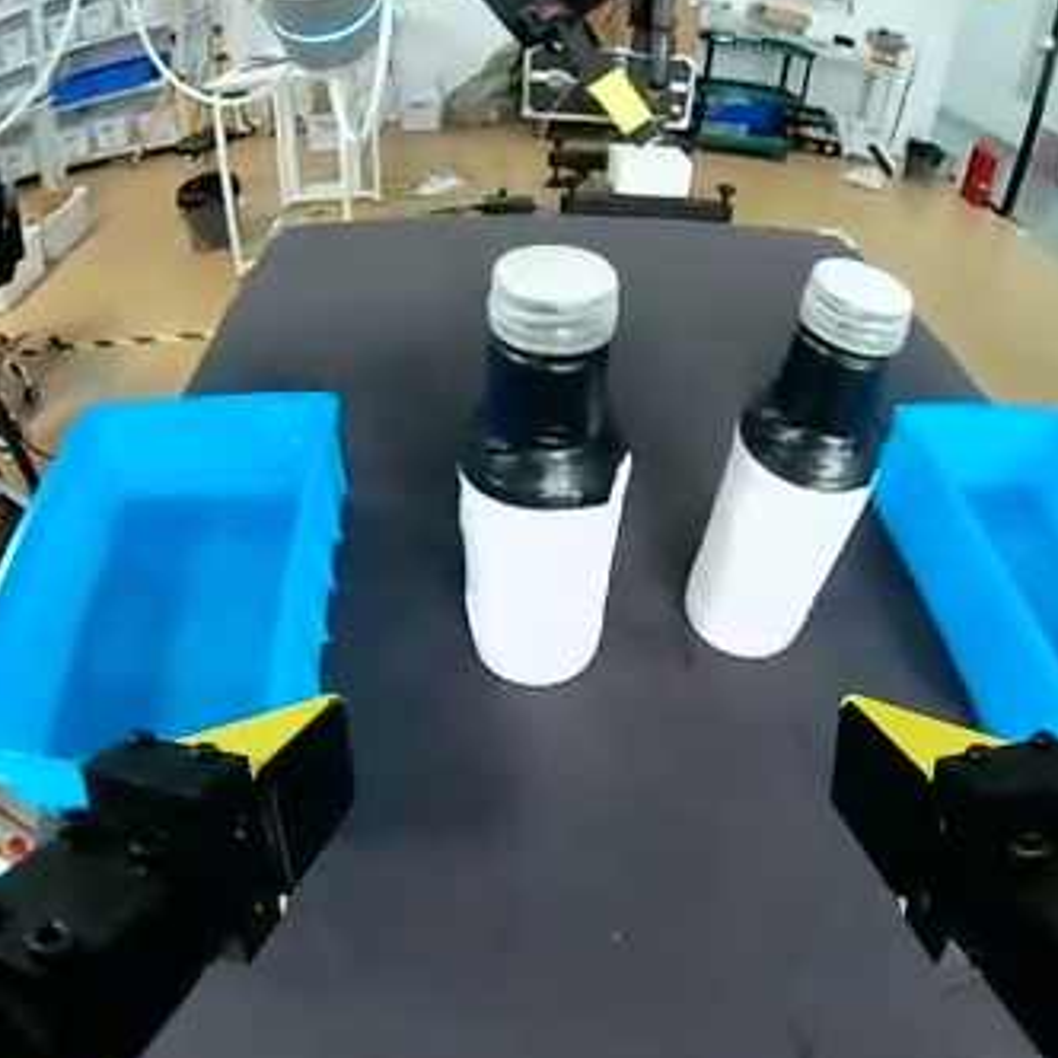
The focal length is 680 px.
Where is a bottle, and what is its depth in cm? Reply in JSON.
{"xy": [811, 431], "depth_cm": 25.1}
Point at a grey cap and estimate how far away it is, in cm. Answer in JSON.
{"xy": [549, 288], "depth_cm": 19.2}
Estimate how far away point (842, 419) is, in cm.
24.3
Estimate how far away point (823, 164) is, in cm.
373.4
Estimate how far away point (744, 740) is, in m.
0.30
